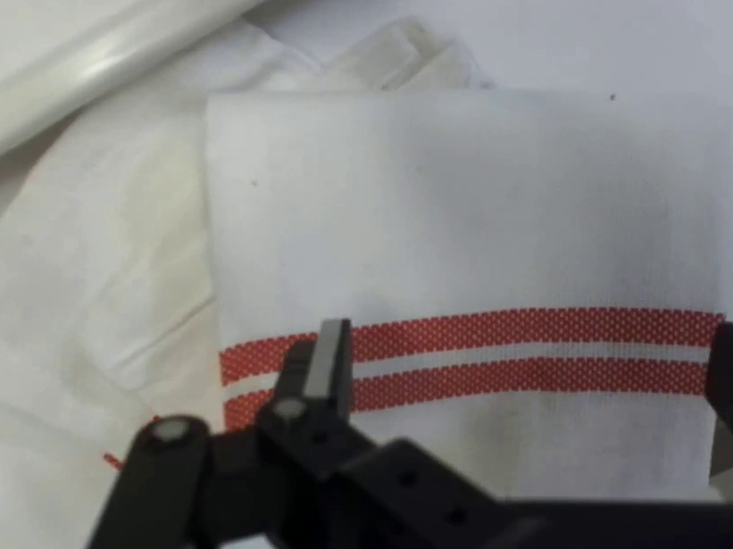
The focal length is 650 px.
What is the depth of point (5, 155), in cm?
19.2
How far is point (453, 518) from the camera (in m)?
0.084
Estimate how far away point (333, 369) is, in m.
0.131
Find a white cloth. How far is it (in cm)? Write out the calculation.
Pixel: (480, 220)
Edges: (213, 284), (716, 300)
Apparent size = √((716 - 213)² + (300 - 284)²) = 503 px
Physical size ≈ 15.4 cm
Depth = focal length × physical size / apparent size = 650 × 15.4 / 503 = 19.9 cm
